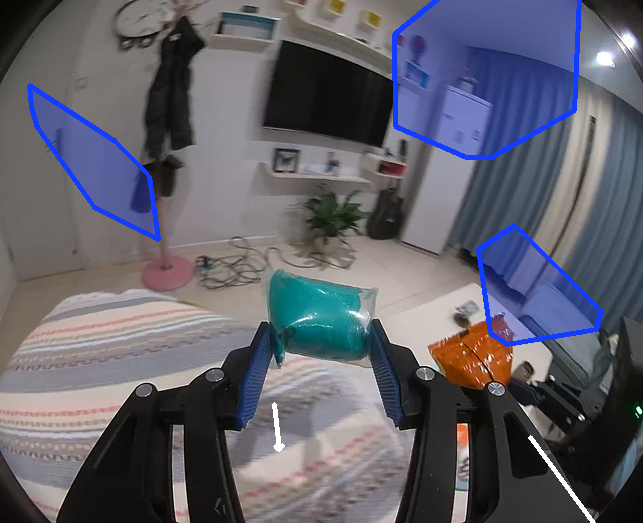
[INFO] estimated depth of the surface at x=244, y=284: 148 centimeters
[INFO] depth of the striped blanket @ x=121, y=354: 22 centimeters
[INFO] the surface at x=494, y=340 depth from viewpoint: 17 centimeters
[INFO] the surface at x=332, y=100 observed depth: 146 centimeters
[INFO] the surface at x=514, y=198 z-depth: 177 centimeters
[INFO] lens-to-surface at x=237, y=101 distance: 122 centimeters
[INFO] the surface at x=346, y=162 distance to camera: 190 centimeters
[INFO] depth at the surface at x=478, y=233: 222 centimeters
